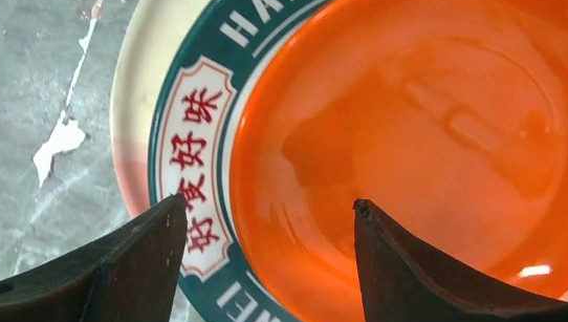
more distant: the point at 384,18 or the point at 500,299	point at 384,18
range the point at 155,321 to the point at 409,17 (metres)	0.118
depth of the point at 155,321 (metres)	0.115
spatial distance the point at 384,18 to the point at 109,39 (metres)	0.110
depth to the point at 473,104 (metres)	0.171
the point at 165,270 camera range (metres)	0.122
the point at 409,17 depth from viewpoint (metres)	0.147
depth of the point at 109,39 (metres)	0.183
